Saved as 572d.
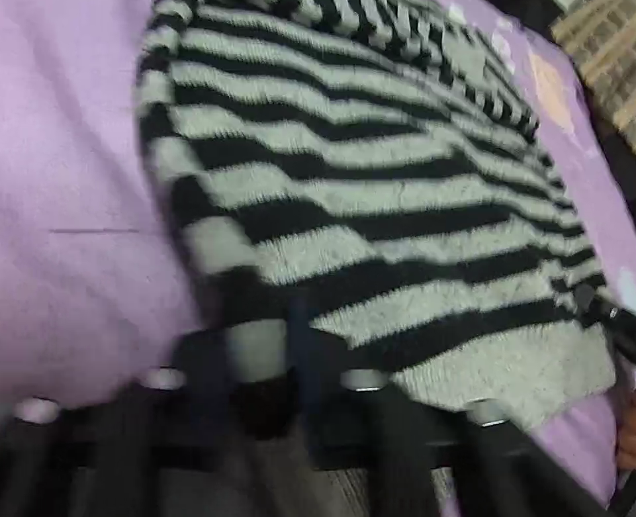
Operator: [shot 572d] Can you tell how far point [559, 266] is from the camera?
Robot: 0.286 m
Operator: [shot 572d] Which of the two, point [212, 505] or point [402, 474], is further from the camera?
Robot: Point [212, 505]
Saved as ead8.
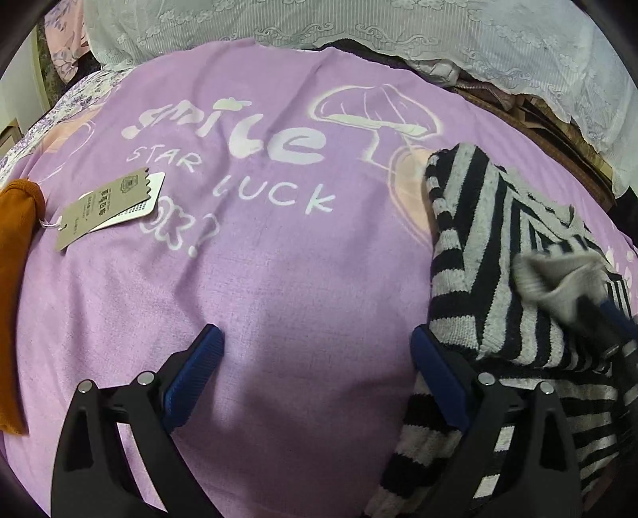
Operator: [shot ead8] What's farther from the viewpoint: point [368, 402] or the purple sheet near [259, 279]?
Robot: The purple sheet near [259, 279]
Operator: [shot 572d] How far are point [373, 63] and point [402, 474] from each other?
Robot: 0.230 m
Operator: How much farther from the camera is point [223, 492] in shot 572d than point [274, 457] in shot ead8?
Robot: 0.020 m
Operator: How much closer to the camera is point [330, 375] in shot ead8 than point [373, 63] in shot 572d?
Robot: 0.128 m
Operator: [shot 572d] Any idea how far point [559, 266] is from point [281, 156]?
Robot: 0.252 m
